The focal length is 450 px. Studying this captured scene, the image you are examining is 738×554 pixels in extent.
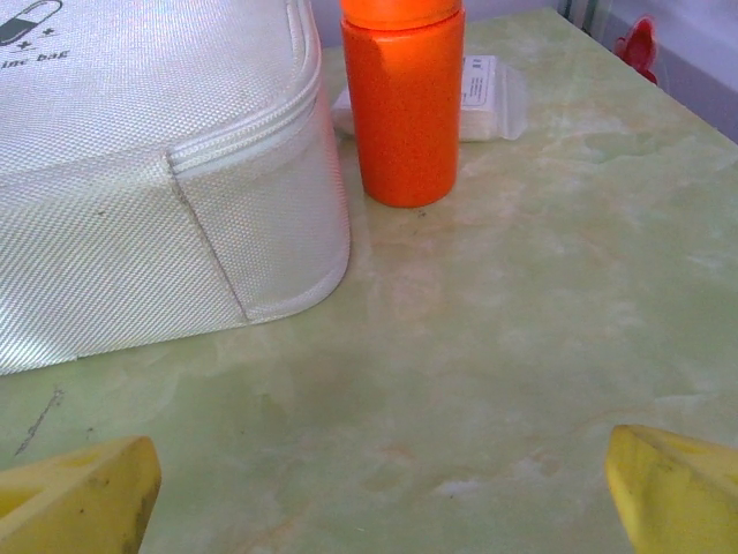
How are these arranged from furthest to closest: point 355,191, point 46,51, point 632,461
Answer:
1. point 355,191
2. point 46,51
3. point 632,461

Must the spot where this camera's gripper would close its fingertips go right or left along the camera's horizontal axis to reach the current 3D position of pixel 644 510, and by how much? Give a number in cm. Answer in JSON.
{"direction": "right", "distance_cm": 4.9}

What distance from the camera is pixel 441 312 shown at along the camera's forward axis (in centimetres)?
19.5

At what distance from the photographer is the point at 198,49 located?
17.4 cm

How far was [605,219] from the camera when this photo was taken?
0.224m

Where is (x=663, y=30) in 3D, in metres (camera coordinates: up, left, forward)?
(0.194, -0.228, 0.348)

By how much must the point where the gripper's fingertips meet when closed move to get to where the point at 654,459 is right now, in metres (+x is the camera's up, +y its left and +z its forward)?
(0.004, -0.048, -0.014)

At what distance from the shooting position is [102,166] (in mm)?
135

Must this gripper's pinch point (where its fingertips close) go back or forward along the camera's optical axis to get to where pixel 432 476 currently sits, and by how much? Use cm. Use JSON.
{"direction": "forward", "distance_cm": 5.8}

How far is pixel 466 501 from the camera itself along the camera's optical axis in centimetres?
14.5

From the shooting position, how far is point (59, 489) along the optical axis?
0.069m

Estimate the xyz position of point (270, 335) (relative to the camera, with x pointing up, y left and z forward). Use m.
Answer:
(-0.025, 0.044, 0.193)

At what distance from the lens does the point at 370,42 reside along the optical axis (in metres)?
0.177

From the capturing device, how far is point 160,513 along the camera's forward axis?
151 mm

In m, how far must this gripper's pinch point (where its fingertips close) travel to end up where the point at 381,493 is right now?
0.066

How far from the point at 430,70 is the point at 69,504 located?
0.181m

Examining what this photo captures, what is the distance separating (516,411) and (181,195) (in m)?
0.137

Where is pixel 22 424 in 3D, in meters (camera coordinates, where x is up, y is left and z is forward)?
(-0.058, 0.139, 0.177)

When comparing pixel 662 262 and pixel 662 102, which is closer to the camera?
pixel 662 262

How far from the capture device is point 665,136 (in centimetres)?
26.5

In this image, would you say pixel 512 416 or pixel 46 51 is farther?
pixel 46 51

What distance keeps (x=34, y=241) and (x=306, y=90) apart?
3.88 inches

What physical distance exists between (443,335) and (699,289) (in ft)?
0.373

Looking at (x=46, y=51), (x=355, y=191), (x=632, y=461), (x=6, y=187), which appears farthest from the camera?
(x=355, y=191)

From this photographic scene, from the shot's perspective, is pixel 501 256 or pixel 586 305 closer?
pixel 586 305

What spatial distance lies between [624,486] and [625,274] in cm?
13.6

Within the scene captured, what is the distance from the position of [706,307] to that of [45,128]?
25.8 centimetres
